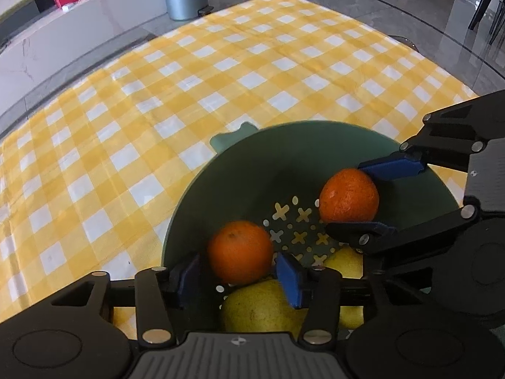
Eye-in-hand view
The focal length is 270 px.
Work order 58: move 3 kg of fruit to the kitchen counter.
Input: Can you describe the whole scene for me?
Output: A dark green bowl with small cut-out holes sits on a yellow and white checked tablecloth, holding round orange fruits and yellow ones. Black gripper jaws with blue parts reach in from the bottom and the right side. Grey flooring shows beyond the table.
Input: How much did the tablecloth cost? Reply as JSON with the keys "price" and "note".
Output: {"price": null, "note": "The photo can't show what the tablecloth cost."}
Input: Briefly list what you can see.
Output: Green bowl, orange fruits, yellow fruits, checked tablecloth, black grippers.
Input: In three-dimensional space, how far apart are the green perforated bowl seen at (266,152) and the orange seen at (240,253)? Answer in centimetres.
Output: about 8.2 centimetres
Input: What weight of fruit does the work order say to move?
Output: The work order says to move 3 kg of fruit.
